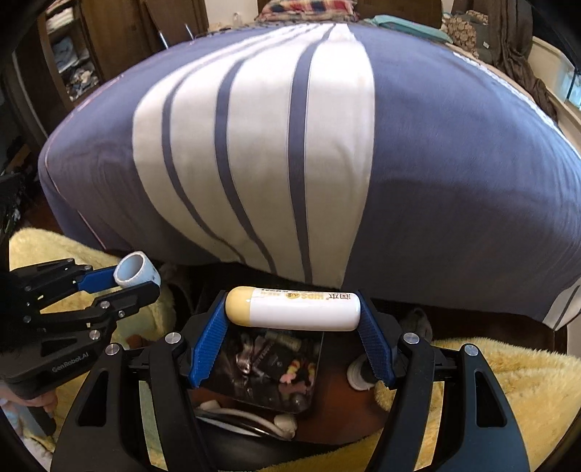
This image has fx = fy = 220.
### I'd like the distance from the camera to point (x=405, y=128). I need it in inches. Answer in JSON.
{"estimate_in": 4.3}

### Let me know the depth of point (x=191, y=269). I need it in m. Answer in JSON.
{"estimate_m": 0.552}

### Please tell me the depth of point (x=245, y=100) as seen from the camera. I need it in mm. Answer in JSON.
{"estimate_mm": 125}

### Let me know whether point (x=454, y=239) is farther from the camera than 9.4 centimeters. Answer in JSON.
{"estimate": true}

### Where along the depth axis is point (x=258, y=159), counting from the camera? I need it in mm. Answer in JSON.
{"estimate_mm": 139}

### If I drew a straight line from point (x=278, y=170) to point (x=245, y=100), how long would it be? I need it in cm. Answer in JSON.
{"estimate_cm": 5.3}

